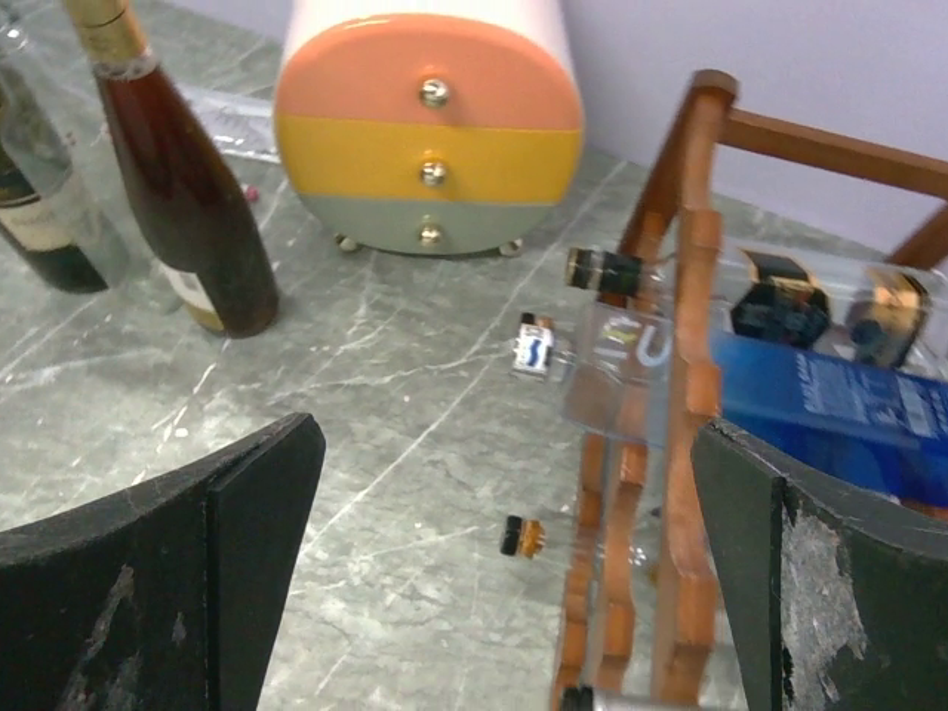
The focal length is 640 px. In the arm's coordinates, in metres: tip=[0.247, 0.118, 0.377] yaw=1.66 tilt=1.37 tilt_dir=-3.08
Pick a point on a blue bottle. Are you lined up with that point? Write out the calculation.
Blue bottle: pixel (856, 419)
Going straight down, the gripper lands at: (448, 618)
Gap right in the image ~ 0.221 m
Gap up in the image ~ 0.089 m
Image right, in the arm's axes = (cos(yaw), sin(yaw)) = (cos(1.66), sin(1.66)) = (-0.089, 0.996)
Image up, in the arm's axes = (-sin(yaw), cos(yaw)) = (-0.996, -0.089)
Move = gap right * image right + gap up * image up = 0.221 * (-0.089, 0.996) + 0.089 * (-0.996, -0.089) = (-0.108, 0.212) m
New position = tip + move = (0.247, 0.118) + (-0.108, 0.212) = (0.139, 0.330) m
Length of the move = sqrt((-0.108)**2 + 0.212**2) = 0.238 m
Lined up (within 0.02 m)? 0.238 >= 0.02, so no
